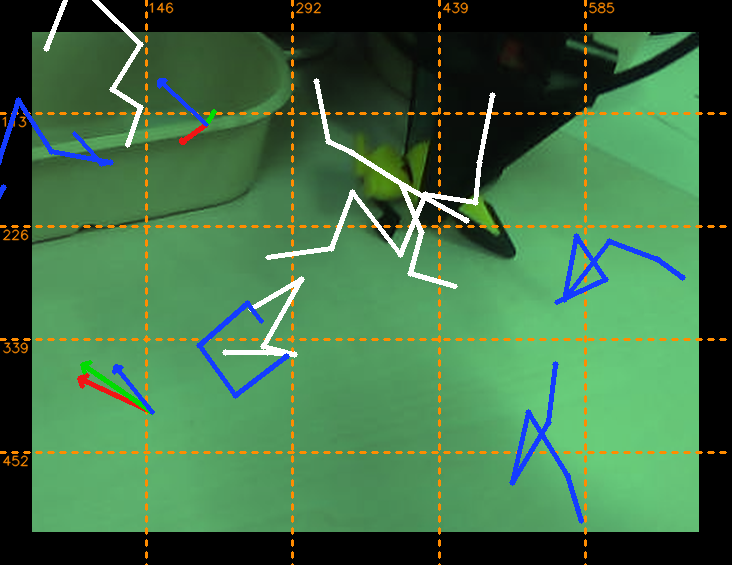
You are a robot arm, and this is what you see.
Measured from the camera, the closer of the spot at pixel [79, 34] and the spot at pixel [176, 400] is the spot at pixel [176, 400].
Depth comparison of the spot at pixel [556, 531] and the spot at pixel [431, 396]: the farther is the spot at pixel [431, 396].
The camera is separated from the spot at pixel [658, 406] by 25.3 centimetres.
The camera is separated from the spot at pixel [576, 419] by 24.6 centimetres.
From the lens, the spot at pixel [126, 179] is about 28.4 centimetres away.
